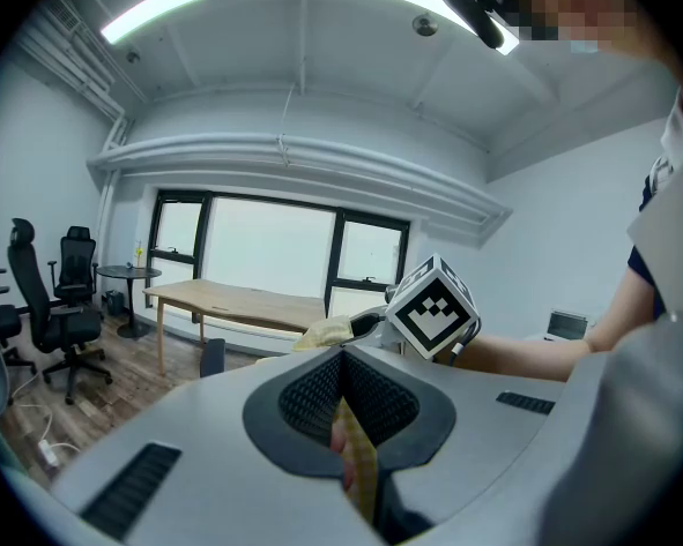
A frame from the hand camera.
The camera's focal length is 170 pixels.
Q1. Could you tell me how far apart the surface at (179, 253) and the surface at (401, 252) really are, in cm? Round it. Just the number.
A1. 311

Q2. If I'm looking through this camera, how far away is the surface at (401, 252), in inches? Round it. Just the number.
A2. 90

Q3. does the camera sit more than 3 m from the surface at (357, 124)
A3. no

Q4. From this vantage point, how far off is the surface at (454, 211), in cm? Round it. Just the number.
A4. 199

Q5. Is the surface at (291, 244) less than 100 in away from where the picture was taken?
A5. yes

